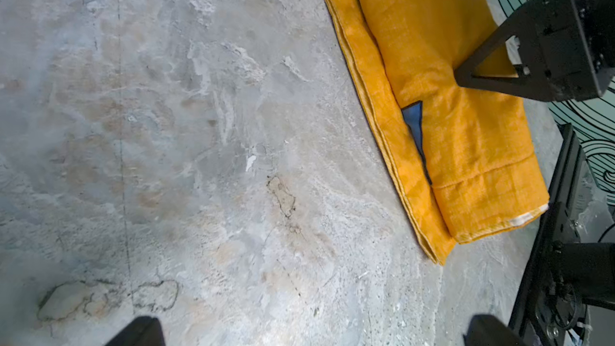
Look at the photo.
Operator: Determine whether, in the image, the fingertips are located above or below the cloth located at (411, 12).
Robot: In the image, the fingertips are below the cloth located at (411, 12).
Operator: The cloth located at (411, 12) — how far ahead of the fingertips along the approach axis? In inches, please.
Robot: Roughly 9.7 inches ahead of the tips.
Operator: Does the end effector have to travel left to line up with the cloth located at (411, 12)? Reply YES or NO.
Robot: NO.
